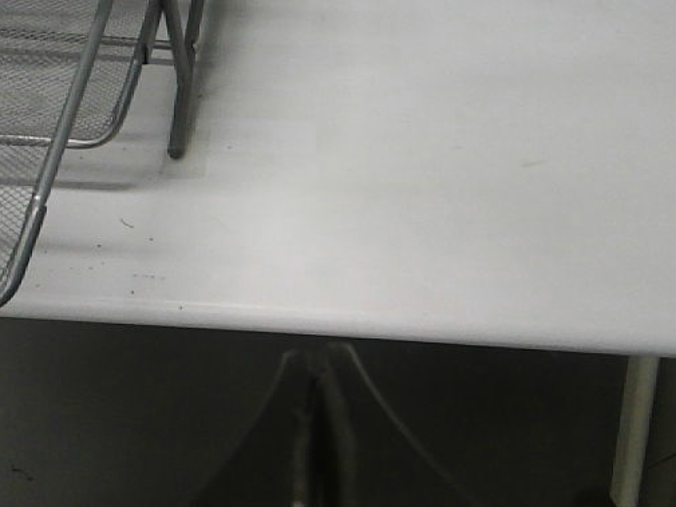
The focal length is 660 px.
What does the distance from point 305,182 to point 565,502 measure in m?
0.725

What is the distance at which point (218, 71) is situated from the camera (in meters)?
0.484

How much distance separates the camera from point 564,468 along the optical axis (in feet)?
3.154

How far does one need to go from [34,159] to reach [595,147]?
0.383 metres

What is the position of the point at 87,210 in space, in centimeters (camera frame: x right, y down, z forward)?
(-16.3, -2.8, 42.4)

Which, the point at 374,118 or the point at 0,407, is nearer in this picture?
the point at 374,118

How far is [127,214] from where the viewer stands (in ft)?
1.388

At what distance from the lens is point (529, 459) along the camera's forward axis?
3.165 ft

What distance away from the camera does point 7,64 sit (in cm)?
46.5

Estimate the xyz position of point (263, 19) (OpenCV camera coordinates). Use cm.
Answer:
(-5.9, -18.5, 51.1)

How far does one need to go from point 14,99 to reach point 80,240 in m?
0.122

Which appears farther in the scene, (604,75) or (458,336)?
(604,75)

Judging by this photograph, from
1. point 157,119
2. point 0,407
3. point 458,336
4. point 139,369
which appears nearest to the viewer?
point 458,336

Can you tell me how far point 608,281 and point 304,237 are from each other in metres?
0.187

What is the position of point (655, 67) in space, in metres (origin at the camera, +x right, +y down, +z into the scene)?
(0.235, -0.138, 0.496)

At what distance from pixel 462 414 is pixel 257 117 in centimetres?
61.7

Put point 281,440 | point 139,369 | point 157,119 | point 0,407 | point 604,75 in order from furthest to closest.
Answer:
point 0,407 > point 139,369 > point 604,75 > point 157,119 > point 281,440

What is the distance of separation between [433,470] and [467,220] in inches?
14.21

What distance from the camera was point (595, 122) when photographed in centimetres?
46.9

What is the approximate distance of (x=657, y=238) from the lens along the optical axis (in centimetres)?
42.5

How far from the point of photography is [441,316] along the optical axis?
1.300 ft

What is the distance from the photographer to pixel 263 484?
0.074 meters

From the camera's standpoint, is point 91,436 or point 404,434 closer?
point 404,434
